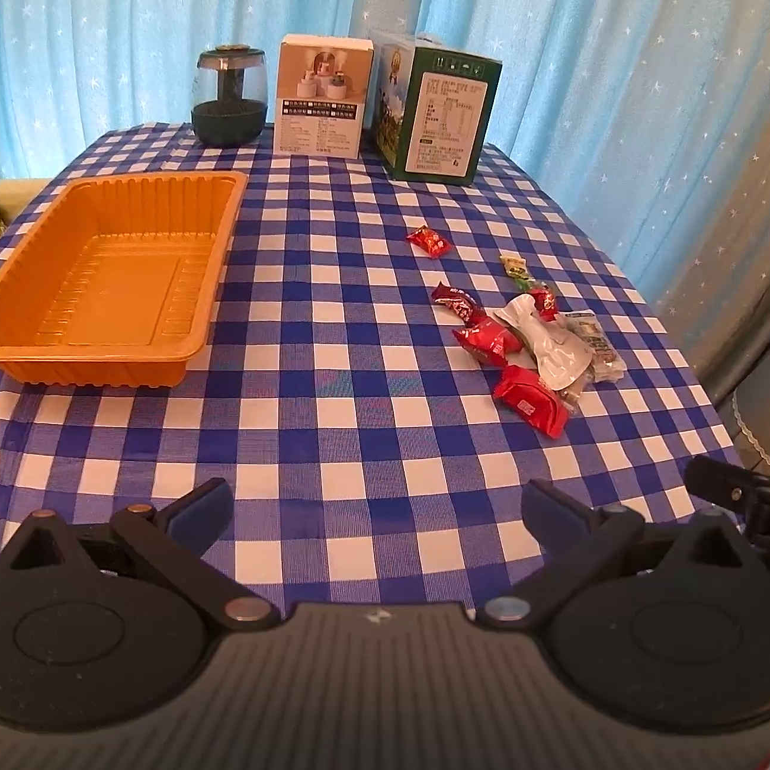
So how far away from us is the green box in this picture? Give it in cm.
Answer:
49.7cm
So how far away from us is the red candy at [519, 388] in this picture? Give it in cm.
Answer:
33.4cm
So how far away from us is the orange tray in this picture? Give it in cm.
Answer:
36.1cm
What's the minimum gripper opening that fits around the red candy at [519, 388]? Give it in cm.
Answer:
3.0cm
